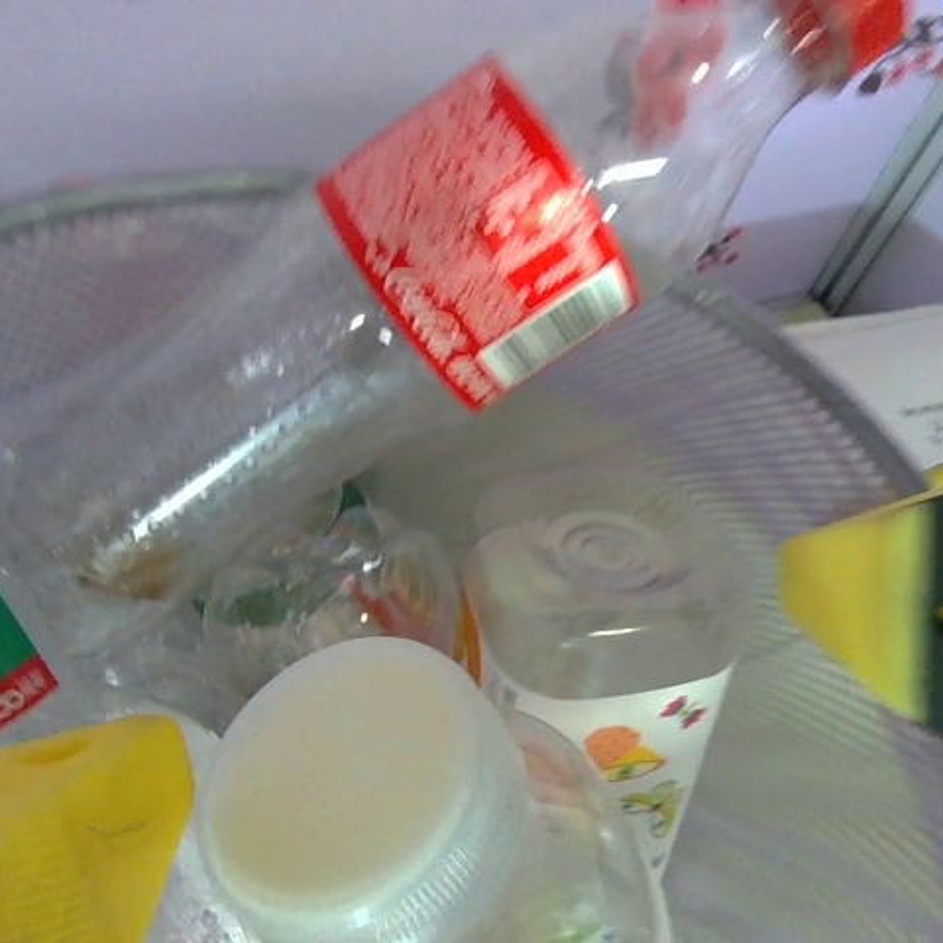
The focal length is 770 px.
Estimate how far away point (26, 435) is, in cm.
18.7
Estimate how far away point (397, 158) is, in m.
0.149
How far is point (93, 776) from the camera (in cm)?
7.4
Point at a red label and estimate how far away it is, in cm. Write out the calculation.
Location: (464, 215)
Edges: (400, 120), (562, 352)
Apparent size = sqrt((562 - 400)^2 + (352 - 120)^2) = 283 px
Physical size: about 5.5 cm
Depth = focal length * physical size / apparent size = 770 * 5.5 / 283 = 15.0 cm
